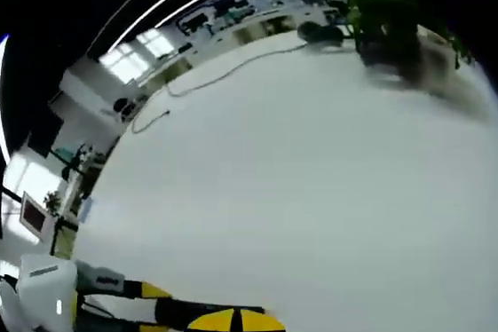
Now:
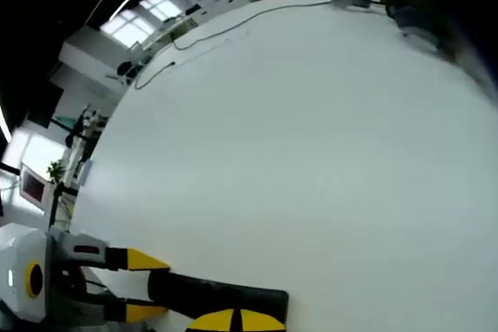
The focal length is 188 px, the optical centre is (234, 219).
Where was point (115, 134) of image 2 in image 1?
[116, 173]
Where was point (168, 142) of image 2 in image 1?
[166, 190]
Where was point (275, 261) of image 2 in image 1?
[253, 284]
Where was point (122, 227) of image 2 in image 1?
[126, 262]
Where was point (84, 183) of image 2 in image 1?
[85, 220]
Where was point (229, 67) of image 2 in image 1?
[217, 121]
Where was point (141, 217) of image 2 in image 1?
[145, 253]
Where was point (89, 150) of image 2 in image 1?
[88, 187]
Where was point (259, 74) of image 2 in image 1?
[241, 130]
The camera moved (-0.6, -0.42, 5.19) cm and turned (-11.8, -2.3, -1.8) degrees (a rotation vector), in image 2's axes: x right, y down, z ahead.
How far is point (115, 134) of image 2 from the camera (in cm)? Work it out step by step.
Match in image 1: (116, 173)
Lens distortion: too large to triangulate
Estimated depth ~ 46.5 cm
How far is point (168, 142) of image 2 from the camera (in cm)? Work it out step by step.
Match in image 1: (166, 190)
Lens distortion: too large to triangulate
Estimated depth ~ 25.9 cm
